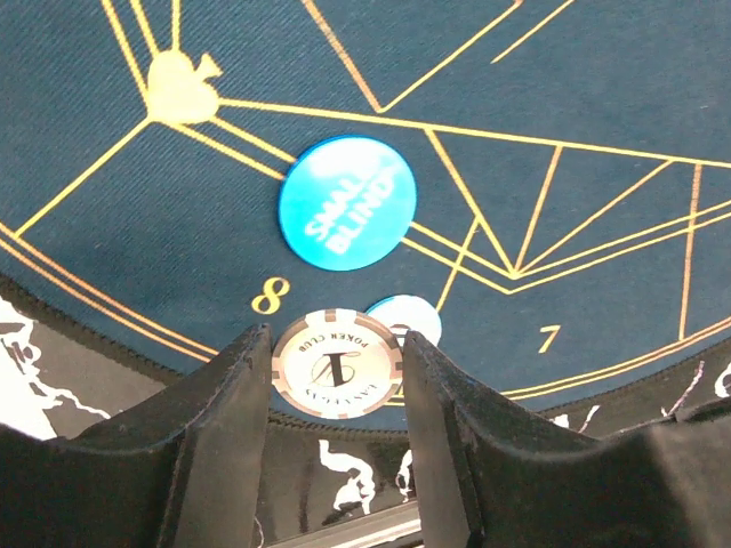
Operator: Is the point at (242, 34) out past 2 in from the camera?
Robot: yes
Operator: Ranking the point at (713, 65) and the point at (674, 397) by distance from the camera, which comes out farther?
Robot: point at (674, 397)
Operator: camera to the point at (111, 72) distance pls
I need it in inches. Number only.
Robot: 5.5
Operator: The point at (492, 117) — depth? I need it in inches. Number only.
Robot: 7.2
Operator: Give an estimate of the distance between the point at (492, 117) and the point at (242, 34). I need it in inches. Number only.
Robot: 3.6
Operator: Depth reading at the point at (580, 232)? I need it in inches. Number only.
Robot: 8.8
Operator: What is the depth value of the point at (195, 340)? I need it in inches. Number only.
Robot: 7.4
